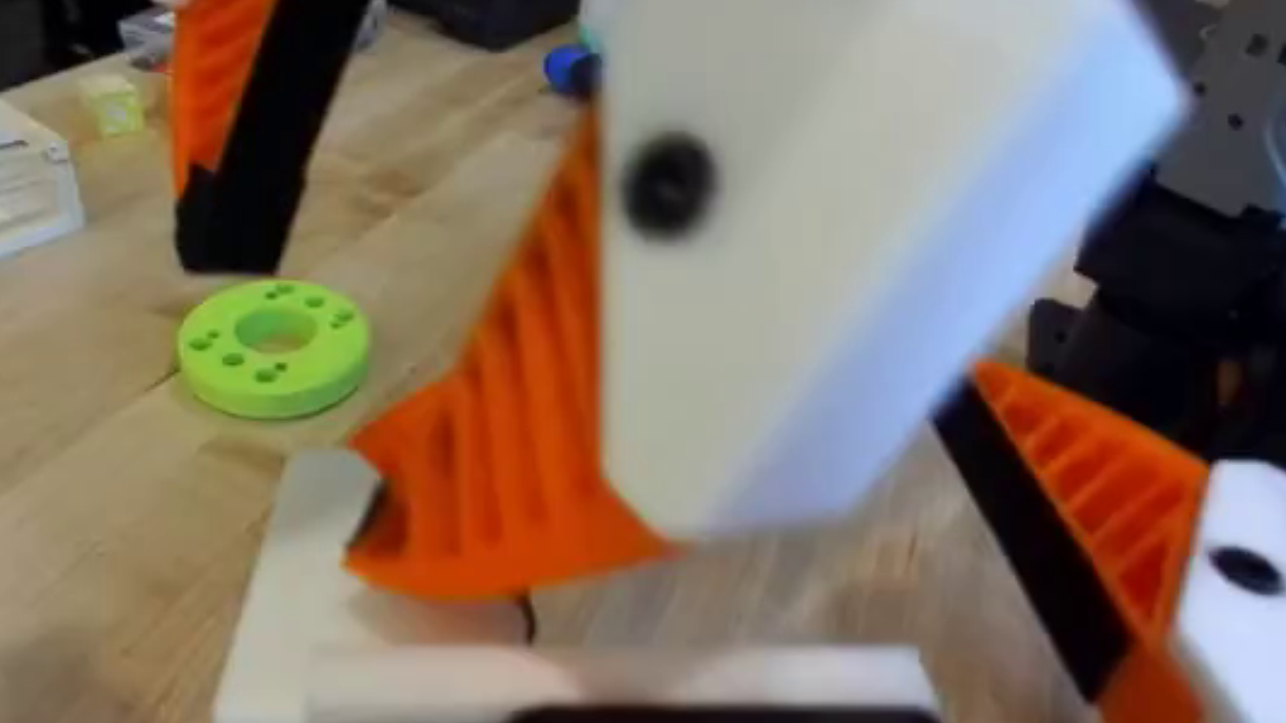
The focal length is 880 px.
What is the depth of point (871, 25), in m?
0.078
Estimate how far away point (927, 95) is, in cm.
7.5
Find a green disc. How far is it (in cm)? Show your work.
Position in the image: (276, 334)
Edges: (177, 349), (366, 349)
Size in pixels = 366 - 177 = 189 px
Physical size ~ 8.5 cm
Depth = focal length * physical size / size in pixels = 880 * 8.5 / 189 = 39.6 cm
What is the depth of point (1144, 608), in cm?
11.1
